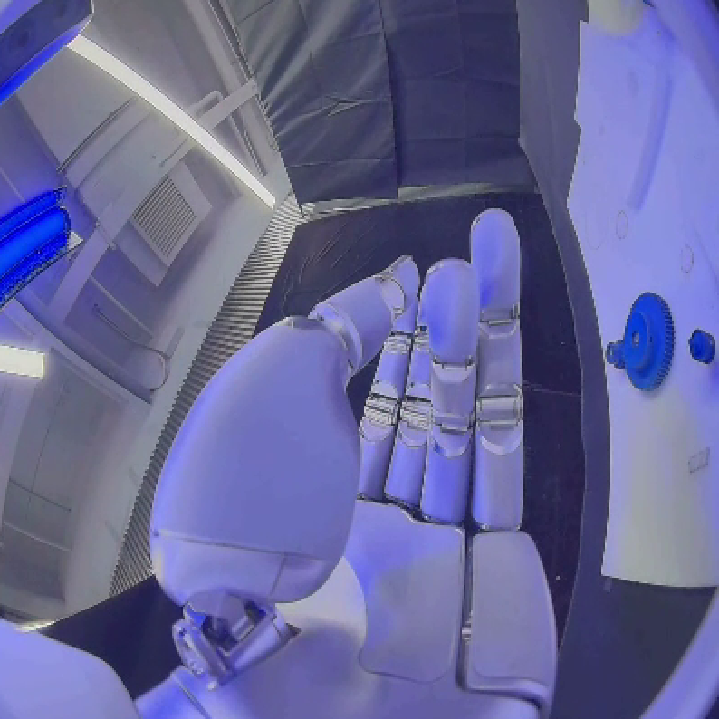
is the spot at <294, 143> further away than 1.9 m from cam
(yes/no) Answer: no
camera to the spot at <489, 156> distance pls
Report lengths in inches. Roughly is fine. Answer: 38 in
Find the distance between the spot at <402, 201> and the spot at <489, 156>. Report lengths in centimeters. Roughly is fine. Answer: 50 cm
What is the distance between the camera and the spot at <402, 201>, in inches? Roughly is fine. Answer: 49 in
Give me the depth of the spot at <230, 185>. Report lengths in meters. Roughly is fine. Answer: 1.89 m
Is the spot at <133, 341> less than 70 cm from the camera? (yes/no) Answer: no
